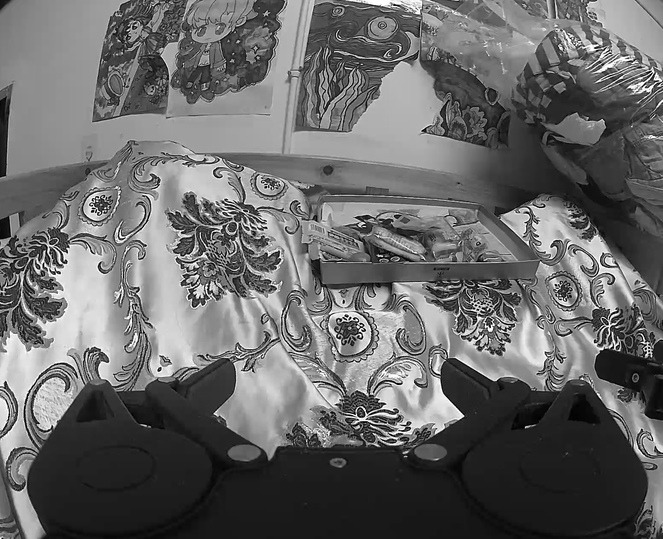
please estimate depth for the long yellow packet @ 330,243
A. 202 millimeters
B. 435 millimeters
B.
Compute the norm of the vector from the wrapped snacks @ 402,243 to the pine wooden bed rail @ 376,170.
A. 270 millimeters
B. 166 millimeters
A.
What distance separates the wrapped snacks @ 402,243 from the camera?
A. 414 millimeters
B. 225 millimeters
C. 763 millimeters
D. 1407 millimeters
A.
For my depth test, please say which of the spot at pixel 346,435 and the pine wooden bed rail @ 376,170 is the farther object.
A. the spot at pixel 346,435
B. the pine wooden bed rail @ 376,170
B.
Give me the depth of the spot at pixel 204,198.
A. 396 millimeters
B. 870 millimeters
A.
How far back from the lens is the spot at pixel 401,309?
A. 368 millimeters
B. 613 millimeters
A.
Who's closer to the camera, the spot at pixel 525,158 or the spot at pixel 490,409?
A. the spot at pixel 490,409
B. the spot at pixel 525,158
A.
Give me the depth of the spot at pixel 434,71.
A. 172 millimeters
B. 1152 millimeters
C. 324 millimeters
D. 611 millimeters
D.
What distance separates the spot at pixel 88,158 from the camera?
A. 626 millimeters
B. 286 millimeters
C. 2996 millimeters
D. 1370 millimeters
A.
